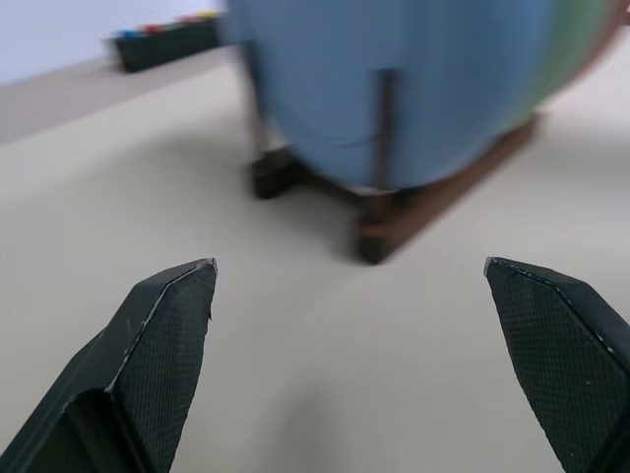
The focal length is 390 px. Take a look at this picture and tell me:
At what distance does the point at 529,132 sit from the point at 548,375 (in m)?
0.285

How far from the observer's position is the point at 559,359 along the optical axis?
72 millimetres

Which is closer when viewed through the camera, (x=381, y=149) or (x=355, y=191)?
(x=381, y=149)

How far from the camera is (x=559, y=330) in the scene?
72 mm

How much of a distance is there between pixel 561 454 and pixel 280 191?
0.229 m

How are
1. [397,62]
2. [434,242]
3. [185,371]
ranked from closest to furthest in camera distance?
[185,371] < [397,62] < [434,242]

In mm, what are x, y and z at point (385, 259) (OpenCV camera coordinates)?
(40, 12, 221)

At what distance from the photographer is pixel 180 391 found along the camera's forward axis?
76mm

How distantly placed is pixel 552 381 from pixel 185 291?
0.076 m

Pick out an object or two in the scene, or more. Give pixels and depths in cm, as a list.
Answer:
- rack [413, 207]: 23.0 cm
- blue plate [413, 89]: 16.5 cm

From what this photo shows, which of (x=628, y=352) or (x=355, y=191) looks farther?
(x=355, y=191)

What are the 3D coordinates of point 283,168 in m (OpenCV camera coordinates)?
(-0.022, -0.048, 0.272)

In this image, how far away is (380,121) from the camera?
0.179 metres

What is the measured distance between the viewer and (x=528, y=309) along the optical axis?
0.084 m

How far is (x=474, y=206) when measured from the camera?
25.9 centimetres

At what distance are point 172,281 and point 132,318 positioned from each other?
0.013 m

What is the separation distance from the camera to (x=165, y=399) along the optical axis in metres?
0.069

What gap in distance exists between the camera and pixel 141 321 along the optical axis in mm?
65
